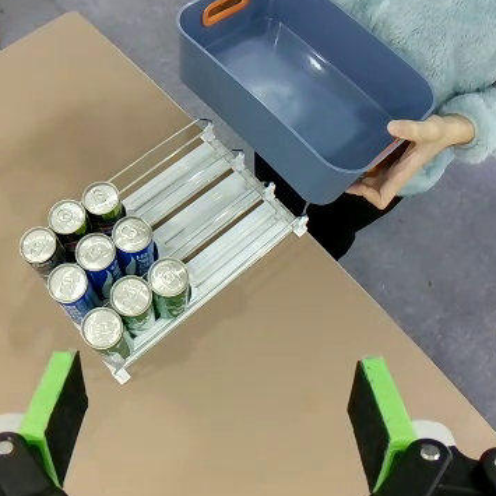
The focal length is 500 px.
**Question:** Let's figure out how wide the green can at pixel (169, 275) is.
**Answer:** 4.5 cm

**Question:** Please tell me the depth of the blue can at pixel (132, 235) as seen from the camera.
**Answer:** 63.9 cm

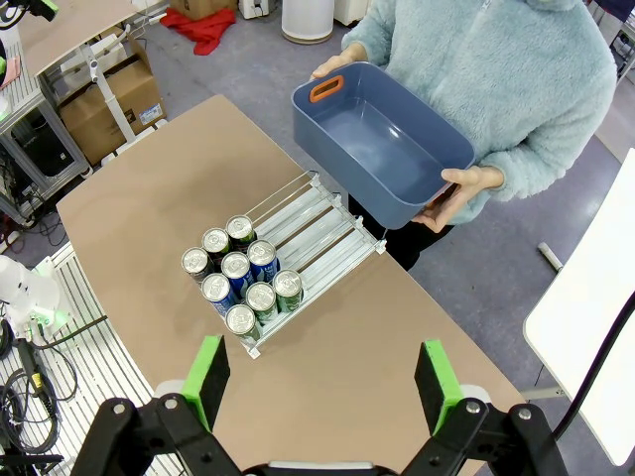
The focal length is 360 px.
**Question:** Please tell me the depth of the blue can at pixel (261, 253) as seen from the camera.
**Answer:** 63.9 cm

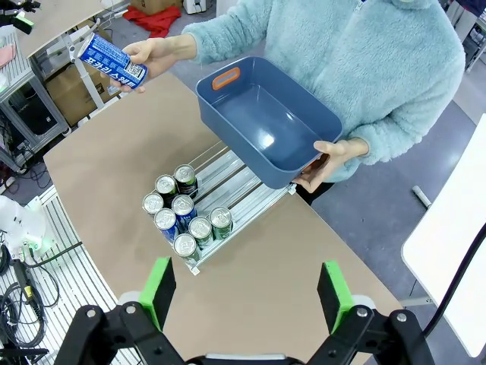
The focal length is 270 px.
**Question:** Please tell me the depth of the green can at pixel (220, 217) as seen from the camera.
**Answer:** 61.9 cm

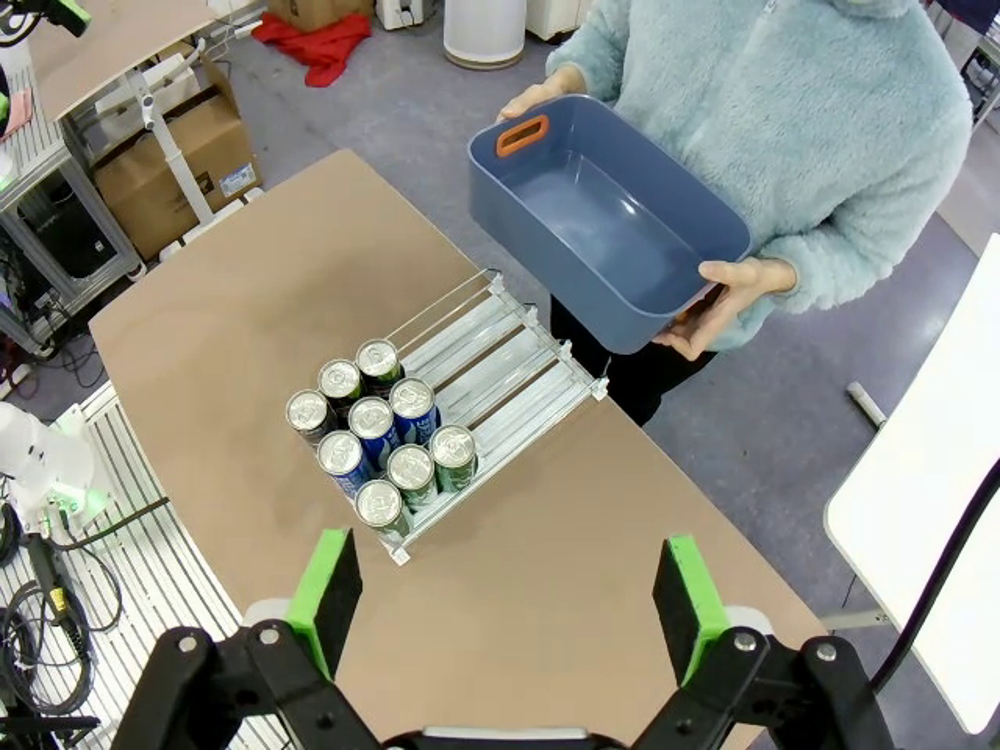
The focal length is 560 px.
**Question:** Please tell me the depth of the blue bin at pixel (613, 225) as seen from the camera.
**Answer:** 66.6 cm

